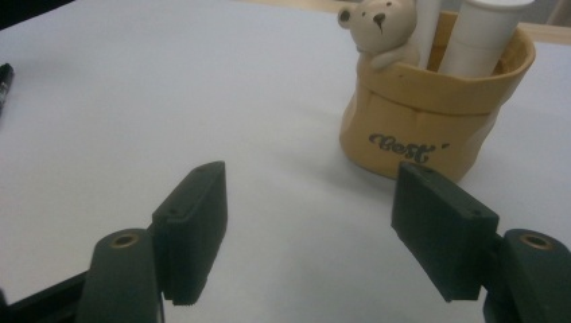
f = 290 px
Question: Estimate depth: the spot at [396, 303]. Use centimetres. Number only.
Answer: 13.8

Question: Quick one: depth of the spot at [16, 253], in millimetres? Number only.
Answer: 174

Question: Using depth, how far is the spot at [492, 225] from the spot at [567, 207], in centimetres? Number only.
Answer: 14.7

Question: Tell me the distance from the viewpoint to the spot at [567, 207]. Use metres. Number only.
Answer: 0.163

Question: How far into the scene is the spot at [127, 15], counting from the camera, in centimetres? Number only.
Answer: 42.7

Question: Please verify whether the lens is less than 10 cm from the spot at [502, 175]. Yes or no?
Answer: no

